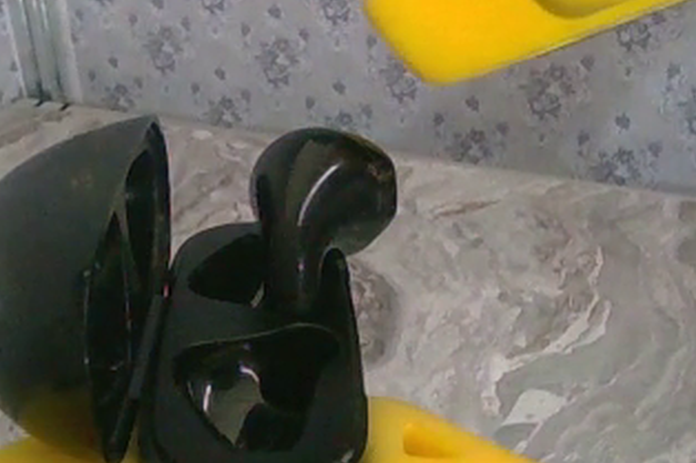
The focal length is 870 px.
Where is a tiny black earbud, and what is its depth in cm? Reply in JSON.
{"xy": [322, 184], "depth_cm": 9.5}
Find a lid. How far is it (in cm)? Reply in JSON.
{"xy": [65, 247], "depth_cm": 7.1}
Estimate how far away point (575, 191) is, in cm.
61.7
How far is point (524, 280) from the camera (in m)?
0.533
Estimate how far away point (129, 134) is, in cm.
9.4
